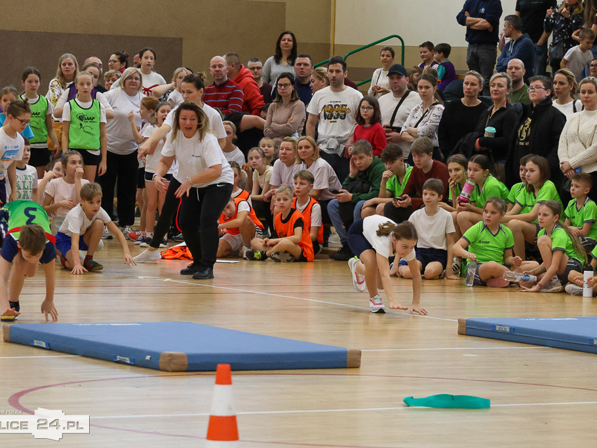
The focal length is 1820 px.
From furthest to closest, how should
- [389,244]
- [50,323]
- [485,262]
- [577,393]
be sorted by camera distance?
[485,262] → [389,244] → [50,323] → [577,393]

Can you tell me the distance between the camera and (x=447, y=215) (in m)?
19.9

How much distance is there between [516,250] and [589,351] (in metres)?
8.27

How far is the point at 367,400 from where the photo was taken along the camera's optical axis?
835cm

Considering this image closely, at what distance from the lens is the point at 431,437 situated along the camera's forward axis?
23.1 feet

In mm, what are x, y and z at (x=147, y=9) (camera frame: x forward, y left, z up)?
(35601, 2965, 4197)

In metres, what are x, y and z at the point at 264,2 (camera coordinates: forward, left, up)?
(36.85, 0.69, 4.49)

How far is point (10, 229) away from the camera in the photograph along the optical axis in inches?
487

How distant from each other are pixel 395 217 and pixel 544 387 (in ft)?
39.9

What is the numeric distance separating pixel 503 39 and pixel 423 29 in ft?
18.7

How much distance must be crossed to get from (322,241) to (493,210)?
5.14 metres

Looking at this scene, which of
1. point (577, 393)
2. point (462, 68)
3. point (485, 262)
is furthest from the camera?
point (462, 68)

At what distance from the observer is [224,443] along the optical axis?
19.0 ft

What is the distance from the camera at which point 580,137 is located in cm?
1951

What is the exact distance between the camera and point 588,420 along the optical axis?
7.82 metres

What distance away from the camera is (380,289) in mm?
17498

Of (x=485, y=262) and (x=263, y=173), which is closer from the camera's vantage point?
(x=485, y=262)

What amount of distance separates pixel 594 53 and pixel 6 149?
11.0 meters

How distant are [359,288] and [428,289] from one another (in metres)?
2.02

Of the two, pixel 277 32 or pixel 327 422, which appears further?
pixel 277 32

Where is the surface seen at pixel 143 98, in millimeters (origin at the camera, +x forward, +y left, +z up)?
(25364, 2158, 1746)

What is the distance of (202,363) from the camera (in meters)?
9.20
